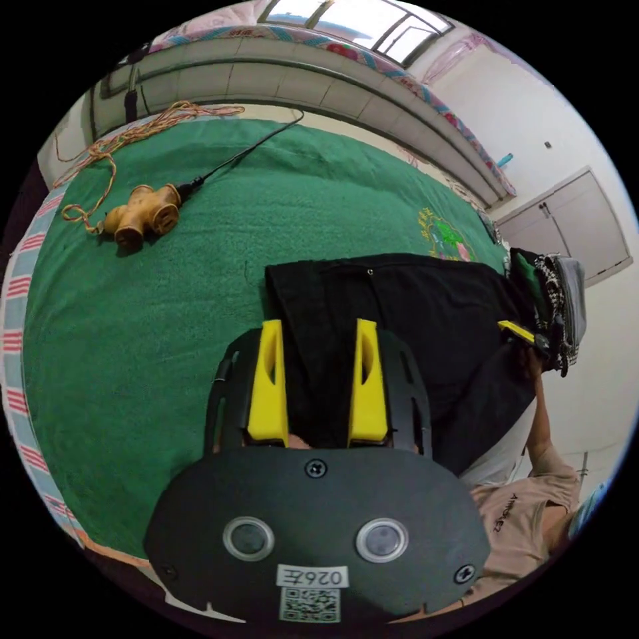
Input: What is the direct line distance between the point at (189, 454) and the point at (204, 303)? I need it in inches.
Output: 5.8
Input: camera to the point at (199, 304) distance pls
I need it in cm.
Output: 16.0
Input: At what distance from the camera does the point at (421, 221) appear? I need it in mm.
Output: 352
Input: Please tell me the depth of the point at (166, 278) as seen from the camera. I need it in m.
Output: 0.152
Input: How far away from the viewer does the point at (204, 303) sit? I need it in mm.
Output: 163
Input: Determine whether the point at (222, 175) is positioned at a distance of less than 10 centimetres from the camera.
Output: Nope.
